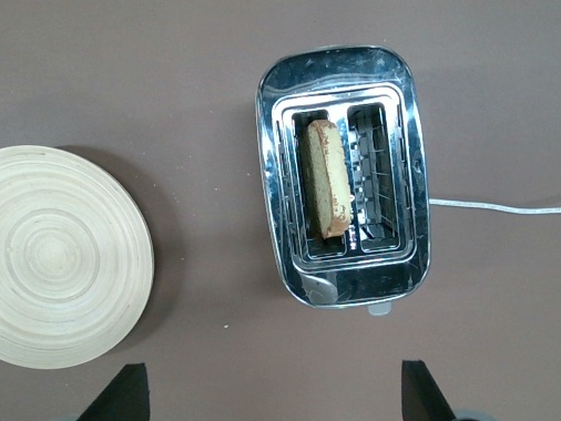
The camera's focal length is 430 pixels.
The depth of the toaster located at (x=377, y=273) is 41.5 centimeters.
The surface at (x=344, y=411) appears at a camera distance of 61.4 centimeters.
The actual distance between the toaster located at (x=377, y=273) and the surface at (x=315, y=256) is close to 6.3 centimeters.
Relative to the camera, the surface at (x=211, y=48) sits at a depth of 57.4 centimeters.
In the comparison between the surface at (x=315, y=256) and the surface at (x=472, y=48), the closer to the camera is the surface at (x=315, y=256).
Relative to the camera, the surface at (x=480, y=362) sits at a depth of 59.3 centimeters.
